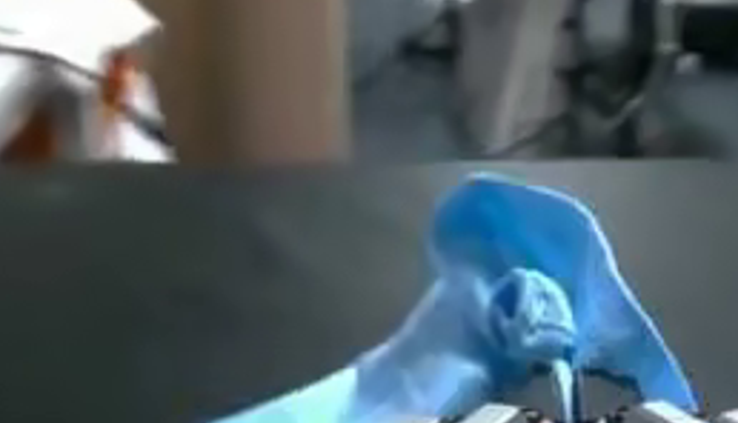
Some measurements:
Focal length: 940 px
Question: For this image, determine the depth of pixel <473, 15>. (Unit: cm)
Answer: 306.5 cm

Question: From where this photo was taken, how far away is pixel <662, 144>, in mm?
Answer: 2923 mm

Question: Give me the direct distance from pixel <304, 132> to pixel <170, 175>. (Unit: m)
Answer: 1.075 m

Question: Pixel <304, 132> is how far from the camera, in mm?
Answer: 1655 mm

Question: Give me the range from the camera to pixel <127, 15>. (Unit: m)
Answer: 1.117 m

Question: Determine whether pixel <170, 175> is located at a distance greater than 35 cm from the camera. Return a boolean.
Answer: True

